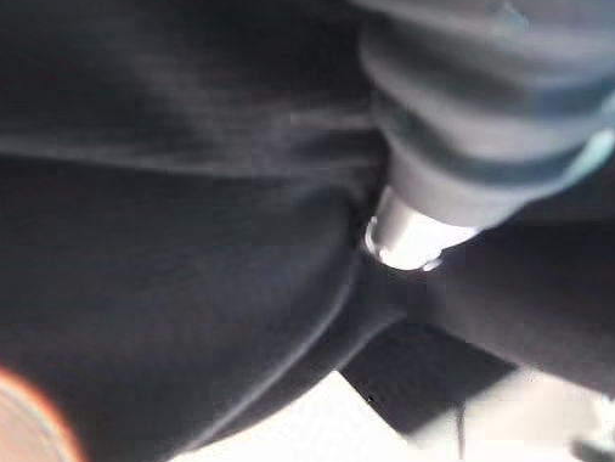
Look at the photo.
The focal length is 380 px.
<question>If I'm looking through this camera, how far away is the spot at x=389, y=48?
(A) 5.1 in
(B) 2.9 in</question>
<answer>(B) 2.9 in</answer>
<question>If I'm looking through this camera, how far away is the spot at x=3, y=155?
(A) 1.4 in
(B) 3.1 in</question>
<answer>(B) 3.1 in</answer>
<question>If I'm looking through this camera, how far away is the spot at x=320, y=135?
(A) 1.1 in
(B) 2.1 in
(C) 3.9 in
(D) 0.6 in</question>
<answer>(C) 3.9 in</answer>
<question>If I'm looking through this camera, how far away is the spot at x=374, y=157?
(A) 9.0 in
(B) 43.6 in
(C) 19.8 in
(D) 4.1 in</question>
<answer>(D) 4.1 in</answer>
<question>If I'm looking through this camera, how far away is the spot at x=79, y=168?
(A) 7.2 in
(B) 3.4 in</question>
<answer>(B) 3.4 in</answer>
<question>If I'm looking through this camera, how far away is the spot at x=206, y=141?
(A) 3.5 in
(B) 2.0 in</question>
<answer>(A) 3.5 in</answer>
